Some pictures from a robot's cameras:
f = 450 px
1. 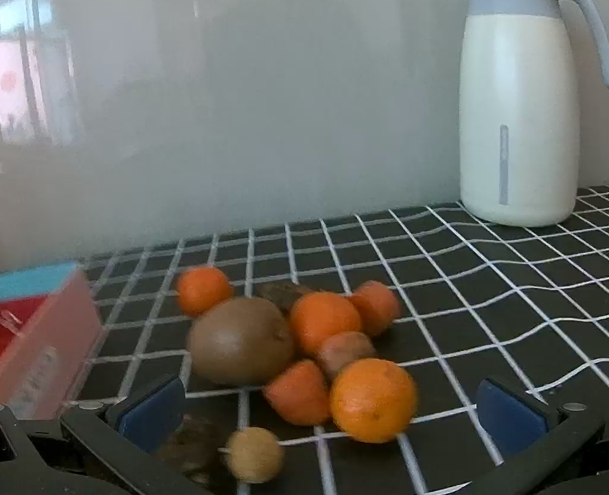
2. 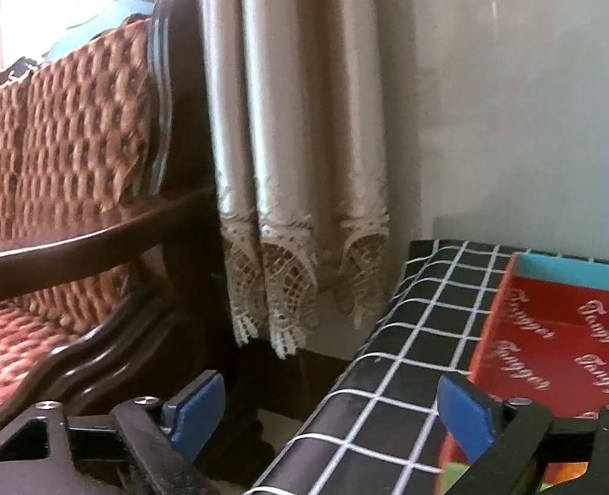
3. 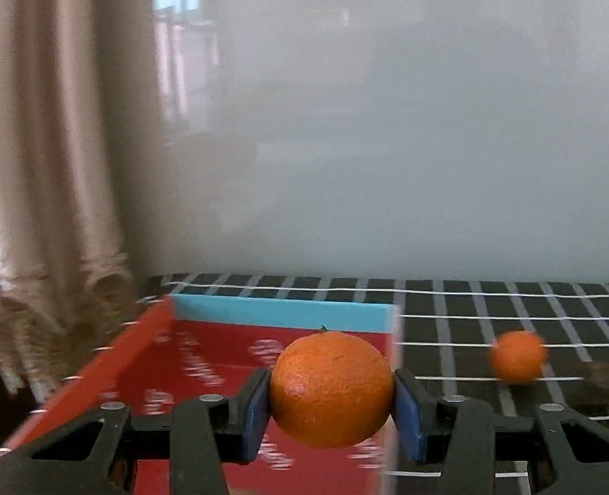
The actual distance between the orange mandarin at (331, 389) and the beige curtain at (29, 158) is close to 0.49 m.
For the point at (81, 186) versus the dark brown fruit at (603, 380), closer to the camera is the dark brown fruit at (603, 380).
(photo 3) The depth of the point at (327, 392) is 0.12 m.
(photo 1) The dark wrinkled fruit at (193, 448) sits 0.17 m from the camera.
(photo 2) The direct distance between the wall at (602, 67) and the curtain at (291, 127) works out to 0.37 m.
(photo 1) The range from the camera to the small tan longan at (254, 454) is 0.18 m.
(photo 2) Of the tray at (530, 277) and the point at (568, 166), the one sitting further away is the point at (568, 166).
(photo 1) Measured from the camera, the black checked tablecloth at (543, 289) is 0.29 m away.
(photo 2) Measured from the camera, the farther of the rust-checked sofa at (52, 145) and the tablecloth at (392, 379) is the rust-checked sofa.
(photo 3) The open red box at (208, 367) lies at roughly 0.32 m from the camera.
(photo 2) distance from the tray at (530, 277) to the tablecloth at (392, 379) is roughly 0.14 m
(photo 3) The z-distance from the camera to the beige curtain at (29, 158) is 0.45 m.
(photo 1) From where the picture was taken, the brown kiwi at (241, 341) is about 0.22 m away.
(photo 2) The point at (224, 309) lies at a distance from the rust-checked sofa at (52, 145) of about 0.45 m.
